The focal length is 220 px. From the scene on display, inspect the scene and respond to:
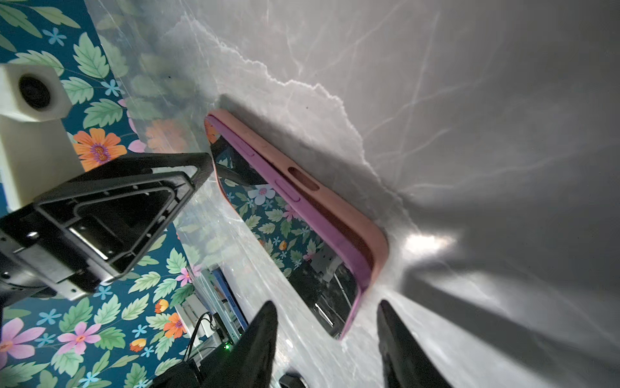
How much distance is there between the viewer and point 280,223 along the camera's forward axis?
0.375 feet

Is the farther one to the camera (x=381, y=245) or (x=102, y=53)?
(x=102, y=53)

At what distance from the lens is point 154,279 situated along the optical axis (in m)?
0.619

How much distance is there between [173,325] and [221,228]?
643 millimetres

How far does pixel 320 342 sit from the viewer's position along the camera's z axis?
17.6 centimetres

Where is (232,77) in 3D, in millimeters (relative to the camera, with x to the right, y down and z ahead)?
(-56, -63, 132)

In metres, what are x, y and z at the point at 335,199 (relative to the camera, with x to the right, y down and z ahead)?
(0.006, 0.005, 0.101)

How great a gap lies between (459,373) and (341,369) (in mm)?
103

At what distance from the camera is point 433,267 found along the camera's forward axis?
82 millimetres

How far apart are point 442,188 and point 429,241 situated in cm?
2.0

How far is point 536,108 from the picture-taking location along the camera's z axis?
5.0cm

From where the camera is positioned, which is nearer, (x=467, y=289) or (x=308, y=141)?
(x=467, y=289)

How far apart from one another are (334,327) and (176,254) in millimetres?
714

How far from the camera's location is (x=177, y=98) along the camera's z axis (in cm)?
21.7

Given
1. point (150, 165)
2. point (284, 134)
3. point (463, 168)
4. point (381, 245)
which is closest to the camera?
point (463, 168)

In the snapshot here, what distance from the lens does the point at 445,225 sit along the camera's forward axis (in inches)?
2.90

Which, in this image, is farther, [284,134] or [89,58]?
[89,58]

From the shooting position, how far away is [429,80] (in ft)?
0.204

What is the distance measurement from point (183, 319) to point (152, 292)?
131 mm

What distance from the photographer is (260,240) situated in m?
0.130

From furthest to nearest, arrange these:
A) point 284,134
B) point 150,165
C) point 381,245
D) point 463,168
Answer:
point 150,165 > point 284,134 > point 381,245 > point 463,168

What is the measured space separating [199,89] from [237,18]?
0.274 ft

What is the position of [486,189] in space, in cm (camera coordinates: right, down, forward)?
(4.6, 0.0, 6.2)
